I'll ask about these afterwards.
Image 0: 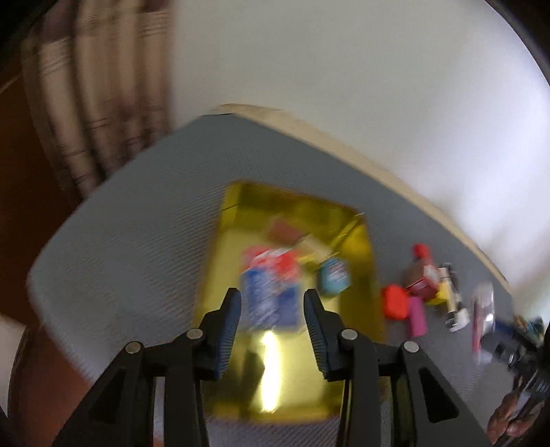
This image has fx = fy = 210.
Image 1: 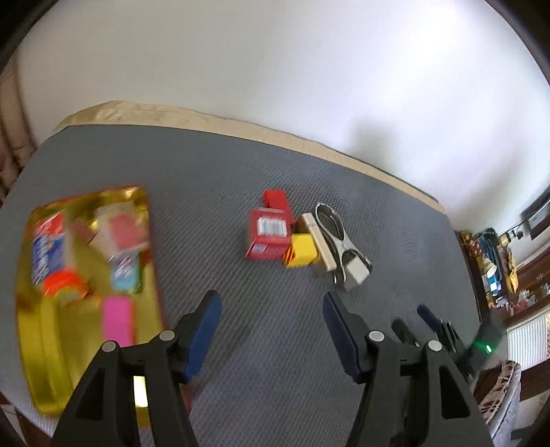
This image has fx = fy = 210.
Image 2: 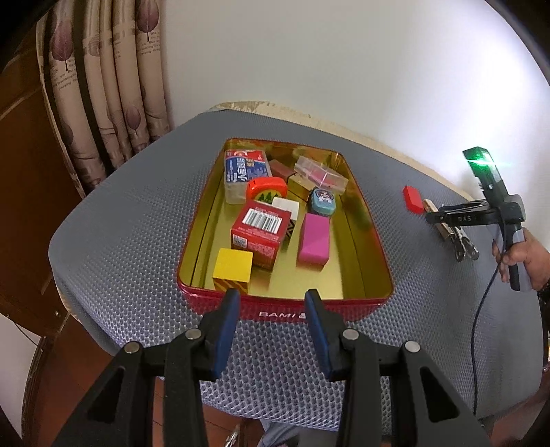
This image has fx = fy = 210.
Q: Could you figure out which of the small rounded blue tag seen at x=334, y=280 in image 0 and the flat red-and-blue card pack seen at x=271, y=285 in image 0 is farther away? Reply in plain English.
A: The farther one is the small rounded blue tag.
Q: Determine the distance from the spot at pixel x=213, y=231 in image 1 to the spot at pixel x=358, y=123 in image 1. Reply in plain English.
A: Around 40.7 cm, point to point.
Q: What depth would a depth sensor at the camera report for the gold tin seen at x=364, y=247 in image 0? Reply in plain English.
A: I'd say 23.8 cm.
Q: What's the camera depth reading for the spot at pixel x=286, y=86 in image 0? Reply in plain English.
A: 39.9 cm.
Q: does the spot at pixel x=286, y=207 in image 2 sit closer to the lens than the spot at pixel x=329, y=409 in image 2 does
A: No.
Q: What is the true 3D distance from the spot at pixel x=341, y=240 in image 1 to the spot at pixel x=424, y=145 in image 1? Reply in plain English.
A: They're about 44.7 cm apart.
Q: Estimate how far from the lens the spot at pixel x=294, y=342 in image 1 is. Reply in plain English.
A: Close to 22.6 cm.
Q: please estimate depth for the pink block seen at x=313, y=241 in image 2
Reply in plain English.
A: Approximately 22.1 cm.
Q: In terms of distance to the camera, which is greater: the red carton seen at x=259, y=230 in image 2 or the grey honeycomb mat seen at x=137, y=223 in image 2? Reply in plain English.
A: It would be the grey honeycomb mat.
